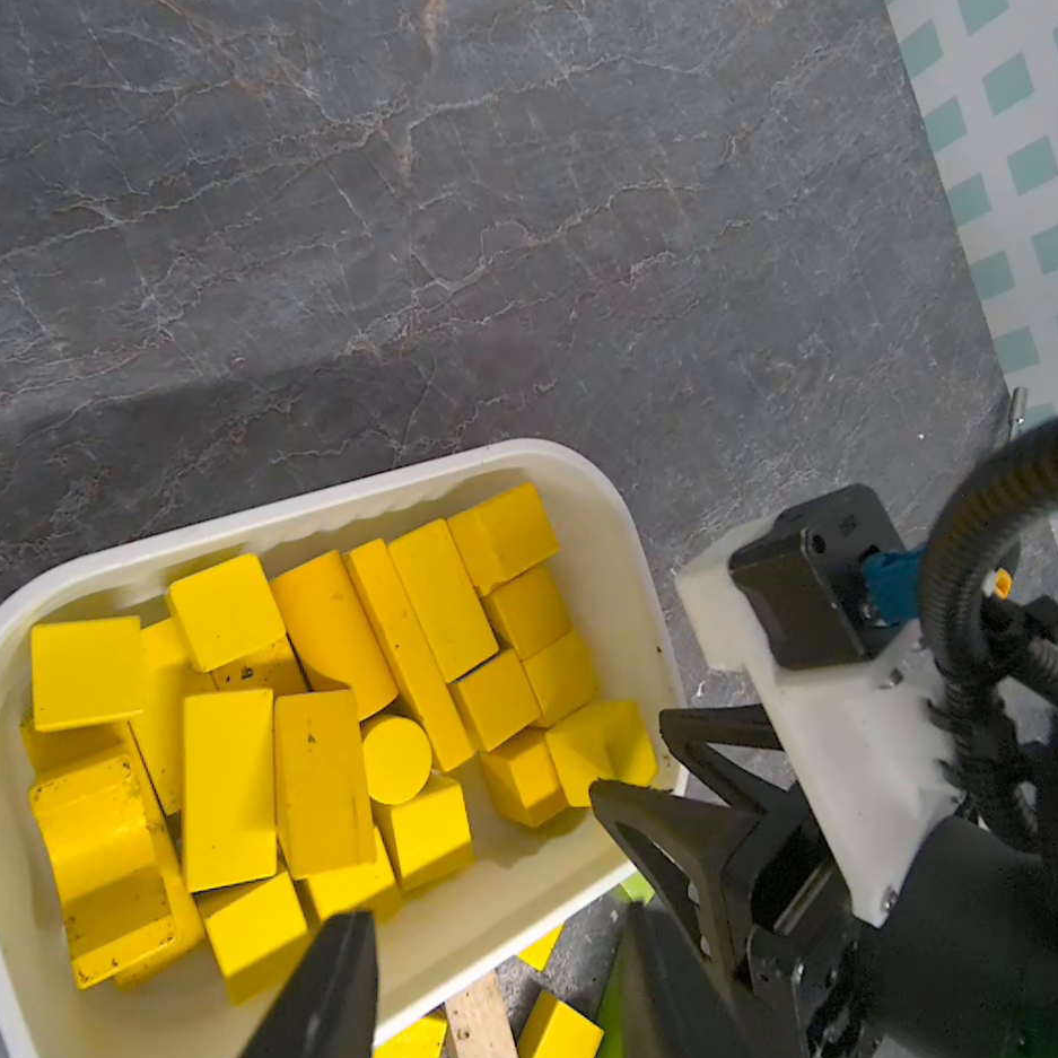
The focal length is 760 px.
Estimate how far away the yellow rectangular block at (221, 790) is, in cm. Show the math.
True size ≈ 2.9 cm
Endpoints: (185, 791), (273, 789)
Apparent size = sqrt((273 - 185)^2 + (791 - 789)^2) = 88 px
Depth = focal length * true size / apparent size = 760 * 2.9 / 88 = 25.0 cm
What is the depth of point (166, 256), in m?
0.305
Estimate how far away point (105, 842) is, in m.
0.243
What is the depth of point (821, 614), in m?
0.175
